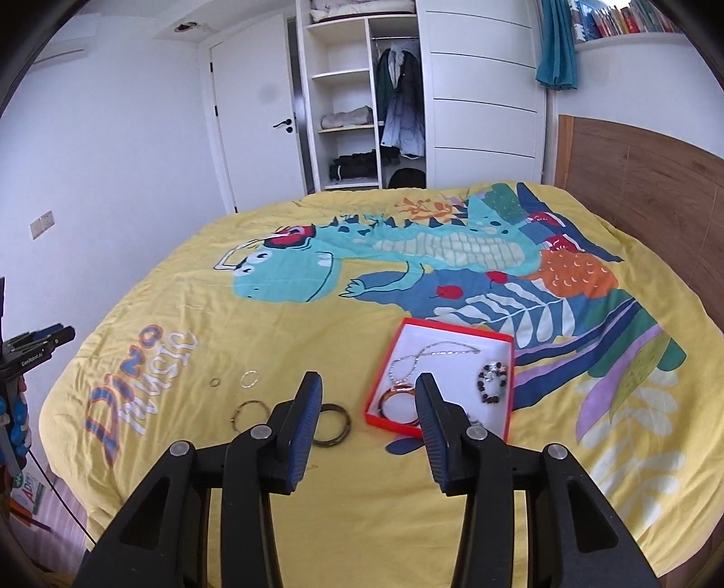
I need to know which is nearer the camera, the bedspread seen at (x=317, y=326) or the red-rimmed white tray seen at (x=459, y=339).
The red-rimmed white tray.
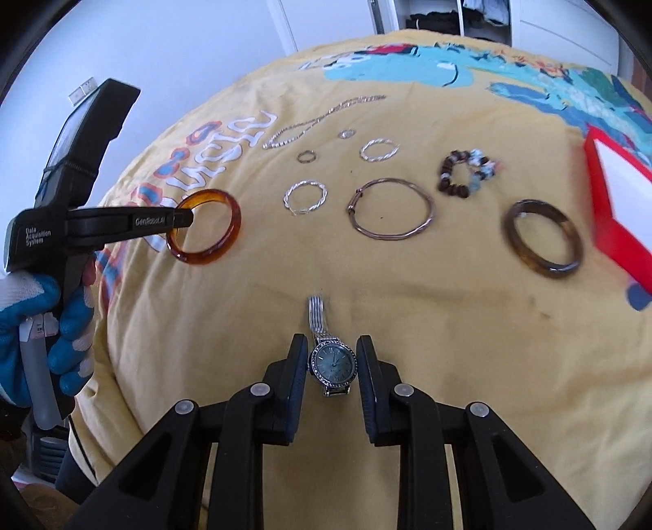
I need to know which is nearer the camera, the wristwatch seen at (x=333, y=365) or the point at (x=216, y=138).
The wristwatch seen at (x=333, y=365).
